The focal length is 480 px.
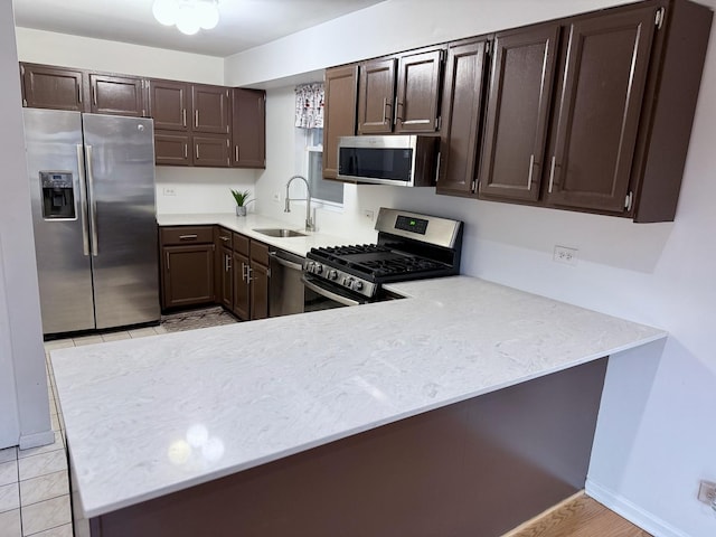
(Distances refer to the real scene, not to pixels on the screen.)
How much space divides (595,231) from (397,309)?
96 cm

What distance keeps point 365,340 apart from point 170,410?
0.73 metres

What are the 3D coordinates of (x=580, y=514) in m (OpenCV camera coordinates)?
(1.02, 1.12, 2.21)

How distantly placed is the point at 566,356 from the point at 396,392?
70cm

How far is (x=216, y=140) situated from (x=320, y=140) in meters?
1.08

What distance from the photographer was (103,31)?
4.11 metres

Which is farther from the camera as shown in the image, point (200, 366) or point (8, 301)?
point (8, 301)

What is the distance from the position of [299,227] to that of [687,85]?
10.8ft

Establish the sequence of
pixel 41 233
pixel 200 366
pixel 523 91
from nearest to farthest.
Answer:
1. pixel 200 366
2. pixel 523 91
3. pixel 41 233

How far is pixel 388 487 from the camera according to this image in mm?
1563

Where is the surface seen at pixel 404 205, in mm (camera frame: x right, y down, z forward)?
(312, -425, 3248)

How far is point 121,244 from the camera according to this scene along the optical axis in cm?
403

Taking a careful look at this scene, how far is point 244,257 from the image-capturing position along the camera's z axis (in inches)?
163

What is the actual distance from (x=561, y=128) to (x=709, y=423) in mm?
1307

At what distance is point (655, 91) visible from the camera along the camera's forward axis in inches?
66.4

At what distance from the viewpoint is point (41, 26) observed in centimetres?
401

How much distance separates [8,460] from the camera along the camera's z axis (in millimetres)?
2447

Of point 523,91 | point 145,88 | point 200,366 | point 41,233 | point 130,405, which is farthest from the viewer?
point 145,88

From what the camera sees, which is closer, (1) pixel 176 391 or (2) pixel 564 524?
(1) pixel 176 391

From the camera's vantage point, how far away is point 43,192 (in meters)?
3.63

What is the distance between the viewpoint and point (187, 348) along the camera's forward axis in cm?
162

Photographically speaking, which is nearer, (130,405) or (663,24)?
(130,405)

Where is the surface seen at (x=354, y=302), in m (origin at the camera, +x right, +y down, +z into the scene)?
(-0.02, 0.18, 2.59)
